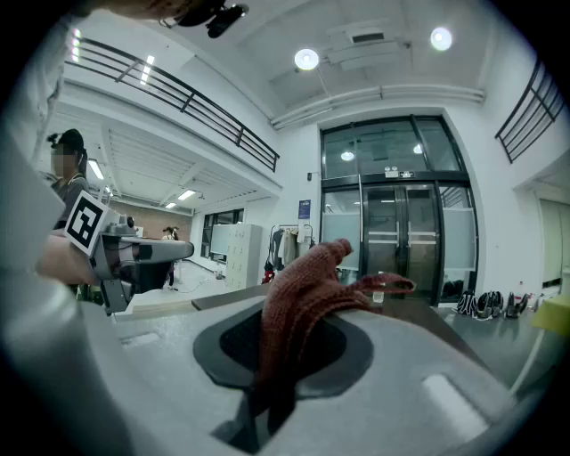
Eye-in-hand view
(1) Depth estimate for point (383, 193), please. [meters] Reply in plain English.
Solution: Seen from the camera, point (383, 193) lies at a depth of 2.417 m.
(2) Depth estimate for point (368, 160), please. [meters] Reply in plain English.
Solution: Seen from the camera, point (368, 160) lies at a depth of 2.650 m.
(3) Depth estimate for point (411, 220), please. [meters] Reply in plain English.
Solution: Seen from the camera, point (411, 220) lies at a depth of 2.072 m.
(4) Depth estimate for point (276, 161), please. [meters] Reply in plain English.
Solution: Seen from the camera, point (276, 161) lies at a depth of 3.629 m.
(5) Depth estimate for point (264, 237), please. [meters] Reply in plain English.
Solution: Seen from the camera, point (264, 237) lies at a depth of 3.557 m.
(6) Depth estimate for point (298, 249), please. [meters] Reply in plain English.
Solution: Seen from the camera, point (298, 249) lies at a depth of 2.869 m.
